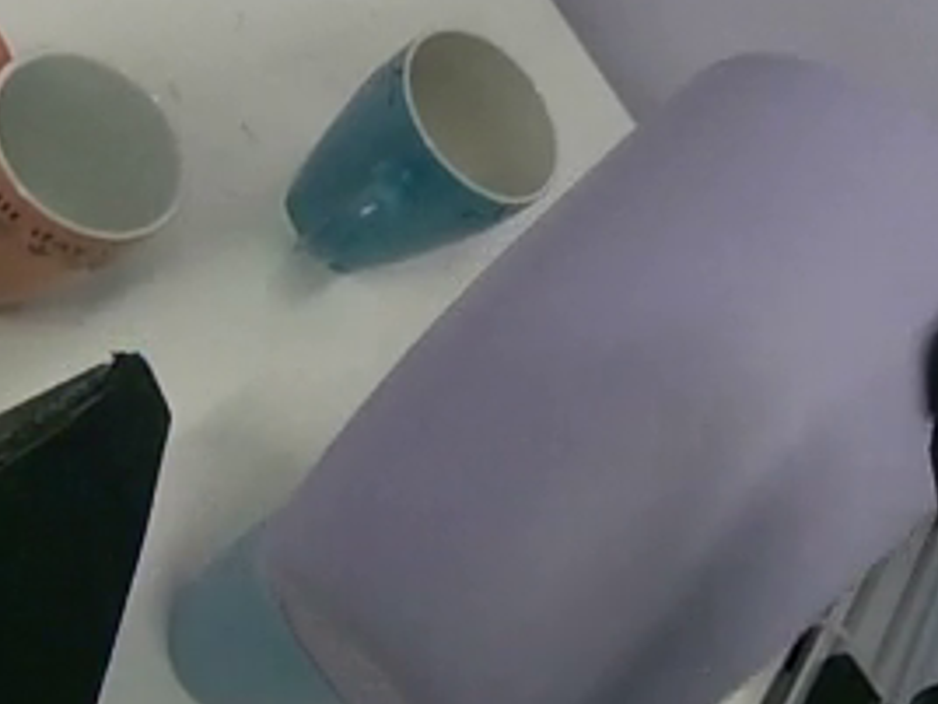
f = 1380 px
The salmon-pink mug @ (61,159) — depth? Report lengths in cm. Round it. About 46 cm.
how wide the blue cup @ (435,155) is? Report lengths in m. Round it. Something like 0.07 m.
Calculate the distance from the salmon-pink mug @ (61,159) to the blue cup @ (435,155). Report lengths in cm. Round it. Looks like 13 cm.
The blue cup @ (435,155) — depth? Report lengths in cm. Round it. Around 52 cm.
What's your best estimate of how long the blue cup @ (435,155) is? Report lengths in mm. Roughly 119 mm.
